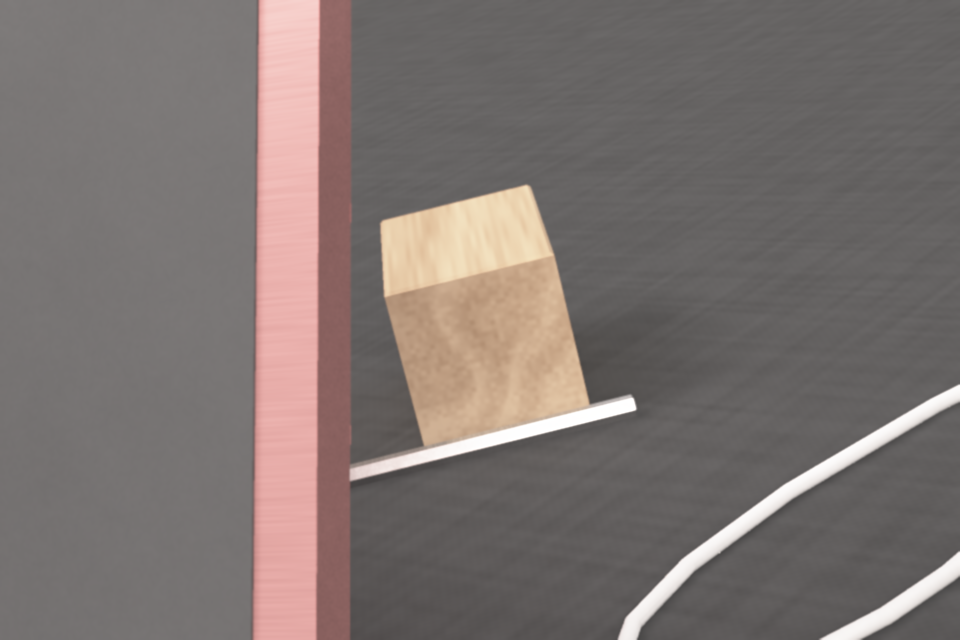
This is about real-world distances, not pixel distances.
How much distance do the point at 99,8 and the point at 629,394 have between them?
0.765 ft

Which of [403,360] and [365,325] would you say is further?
[365,325]

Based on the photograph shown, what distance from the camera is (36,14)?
276 millimetres

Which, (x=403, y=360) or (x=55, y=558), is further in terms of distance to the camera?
(x=403, y=360)

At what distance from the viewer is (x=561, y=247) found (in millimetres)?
605

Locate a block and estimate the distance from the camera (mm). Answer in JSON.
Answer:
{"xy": [479, 315], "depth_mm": 461}

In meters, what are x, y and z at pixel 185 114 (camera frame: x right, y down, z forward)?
(-0.038, -0.027, 0.263)

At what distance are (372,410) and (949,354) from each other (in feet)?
0.47

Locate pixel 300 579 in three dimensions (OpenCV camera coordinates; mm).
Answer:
(-22, 32, 246)

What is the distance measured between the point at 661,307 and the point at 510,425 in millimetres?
83

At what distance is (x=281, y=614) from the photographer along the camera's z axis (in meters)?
0.25

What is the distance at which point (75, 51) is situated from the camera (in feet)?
0.89

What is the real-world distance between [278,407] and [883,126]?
43.0cm

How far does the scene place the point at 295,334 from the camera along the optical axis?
251mm

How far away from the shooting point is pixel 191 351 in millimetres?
257

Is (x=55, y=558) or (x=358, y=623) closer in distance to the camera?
(x=55, y=558)

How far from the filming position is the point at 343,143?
0.26 m

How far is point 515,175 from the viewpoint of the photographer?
2.288ft
